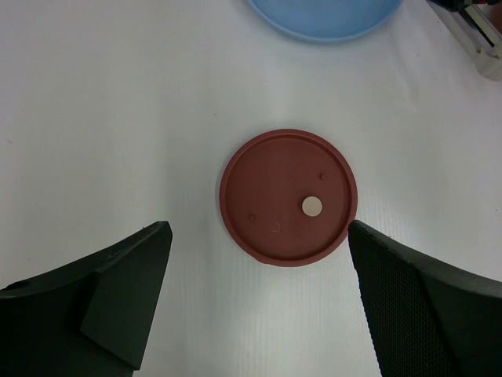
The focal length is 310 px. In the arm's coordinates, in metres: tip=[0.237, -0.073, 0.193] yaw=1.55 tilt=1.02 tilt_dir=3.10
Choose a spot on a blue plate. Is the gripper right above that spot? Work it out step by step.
Blue plate: pixel (307, 20)
Where the gripper would land: (252, 231)
Offset right in the image ≈ 0.064 m
Offset up in the image ≈ 0.239 m
Image right, in the arm's axes = (cos(yaw), sin(yaw)) = (cos(1.55), sin(1.55)) = (0.021, 1.000)
Image up, in the arm's axes = (-sin(yaw), cos(yaw)) = (-1.000, 0.021)
Move = offset right * image right + offset up * image up = 0.064 * (0.021, 1.000) + 0.239 * (-1.000, 0.021) = (-0.238, 0.069) m
New position = tip + move = (0.237, -0.073) + (-0.238, 0.069) = (-0.001, -0.004) m
Length of the move = sqrt((-0.238)^2 + 0.069^2) = 0.248 m
Lined up (within 0.02 m)? 0.248 >= 0.02, so no
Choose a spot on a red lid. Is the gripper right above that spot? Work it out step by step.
Red lid: pixel (283, 168)
Where the gripper would land: (252, 231)
Offset right in the image ≈ 0.034 m
Offset up in the image ≈ 0.067 m
Image right, in the arm's axes = (cos(yaw), sin(yaw)) = (cos(1.55), sin(1.55)) = (0.021, 1.000)
Image up, in the arm's axes = (-sin(yaw), cos(yaw)) = (-1.000, 0.021)
Move = offset right * image right + offset up * image up = 0.034 * (0.021, 1.000) + 0.067 * (-1.000, 0.021) = (-0.066, 0.035) m
New position = tip + move = (0.237, -0.073) + (-0.066, 0.035) = (0.171, -0.038) m
Length of the move = sqrt((-0.066)^2 + 0.035^2) = 0.075 m
Lined up (within 0.02 m)? 0.075 >= 0.02, so no
